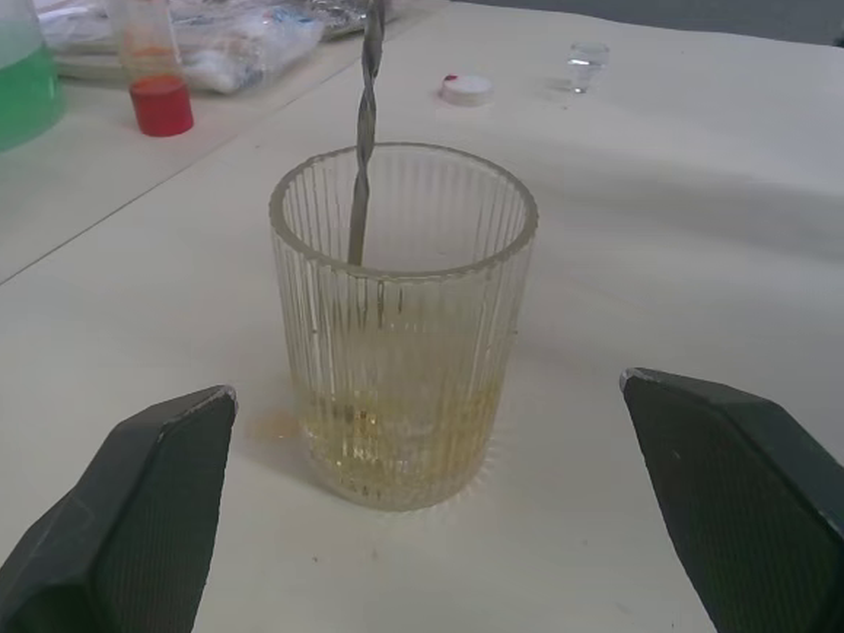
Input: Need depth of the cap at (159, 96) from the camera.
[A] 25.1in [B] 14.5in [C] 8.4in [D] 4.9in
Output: [B]
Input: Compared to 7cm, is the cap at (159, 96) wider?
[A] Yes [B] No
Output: [B]
